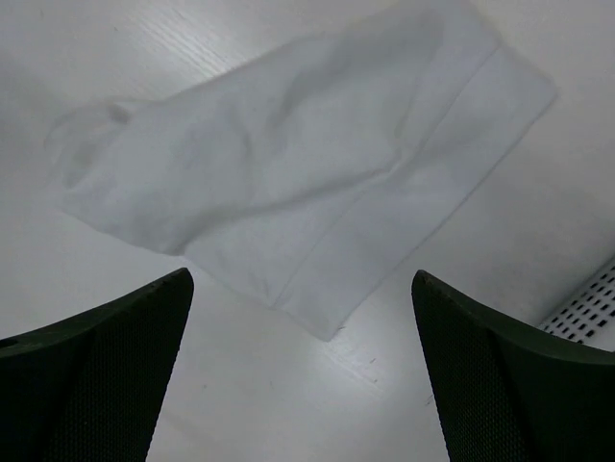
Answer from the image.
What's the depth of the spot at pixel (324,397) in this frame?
39.3 centimeters.

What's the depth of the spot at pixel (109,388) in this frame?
8.9 centimeters.

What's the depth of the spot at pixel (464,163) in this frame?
32.4 centimeters.

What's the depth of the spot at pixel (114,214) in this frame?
35.9 centimeters.

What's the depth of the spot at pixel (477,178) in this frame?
32.7 centimeters.

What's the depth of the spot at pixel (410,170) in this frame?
32.9 centimeters.

